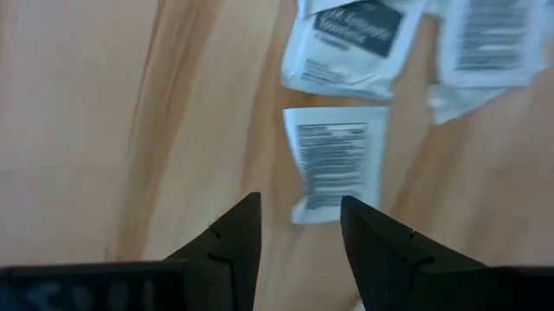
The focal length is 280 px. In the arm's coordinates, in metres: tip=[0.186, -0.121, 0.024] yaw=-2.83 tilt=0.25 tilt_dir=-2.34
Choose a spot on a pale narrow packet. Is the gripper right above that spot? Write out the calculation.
Pale narrow packet: pixel (338, 135)
Going straight down, the gripper lands at: (289, 186)
Offset right in the image ~ 0.023 m
Offset up in the image ~ 0.024 m
Image right, in the arm's axes = (cos(yaw), sin(yaw)) = (cos(-2.83), sin(-2.83)) = (-0.952, -0.307)
Image up, in the arm's axes = (-sin(yaw), cos(yaw)) = (0.307, -0.952)
Move = offset right * image right + offset up * image up = 0.023 * (-0.952, -0.307) + 0.024 * (0.307, -0.952) = (-0.015, -0.030) m
Goal = tip + move = (0.186, -0.121) + (-0.015, -0.030) = (0.171, -0.151) m
Distance to move = sqrt((-0.015)**2 + (-0.030)**2) = 0.034 m
Lined up (within 0.02 m)? 0.034 >= 0.02, so no
